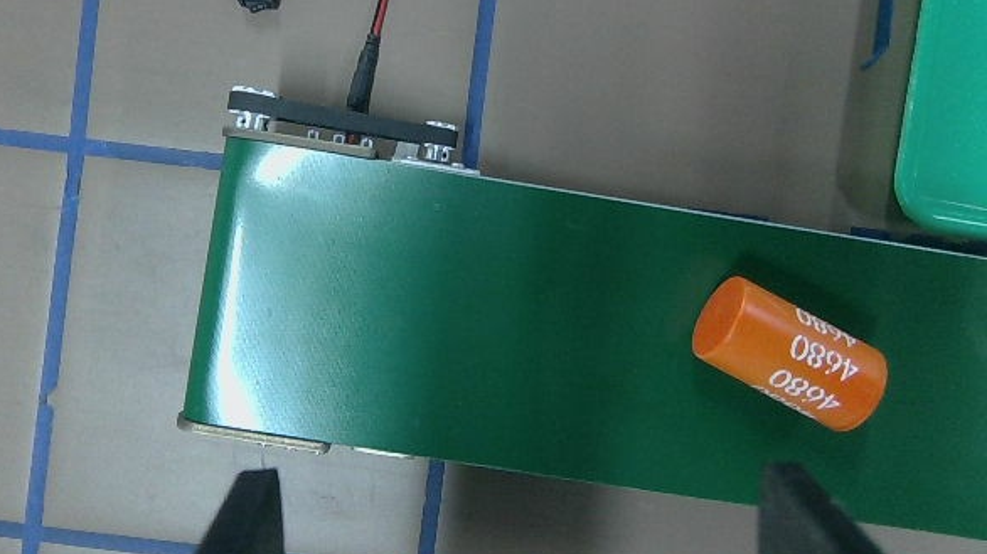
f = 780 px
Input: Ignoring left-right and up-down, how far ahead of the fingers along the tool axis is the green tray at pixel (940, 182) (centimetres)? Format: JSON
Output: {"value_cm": 32.8}
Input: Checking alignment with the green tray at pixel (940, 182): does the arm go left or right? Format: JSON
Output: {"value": "right"}
